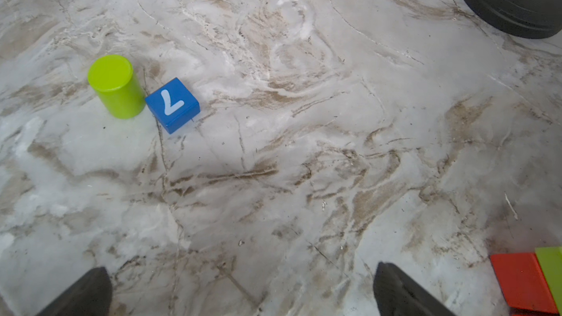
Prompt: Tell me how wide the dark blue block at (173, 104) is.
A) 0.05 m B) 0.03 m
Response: B) 0.03 m

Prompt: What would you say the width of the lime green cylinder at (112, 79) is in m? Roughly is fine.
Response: 0.03 m

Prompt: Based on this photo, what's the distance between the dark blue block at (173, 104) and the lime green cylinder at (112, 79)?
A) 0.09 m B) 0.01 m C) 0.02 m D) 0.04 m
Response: D) 0.04 m

